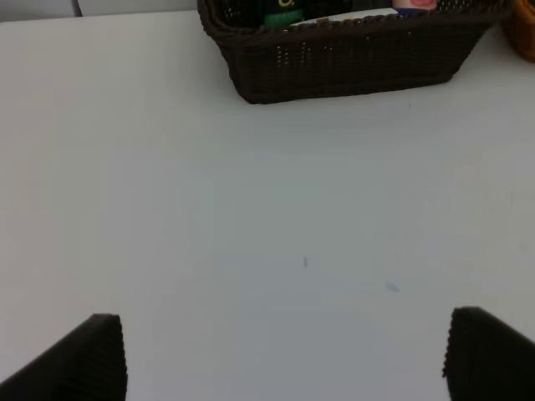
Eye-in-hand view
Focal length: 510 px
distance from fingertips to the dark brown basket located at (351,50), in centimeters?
40.8
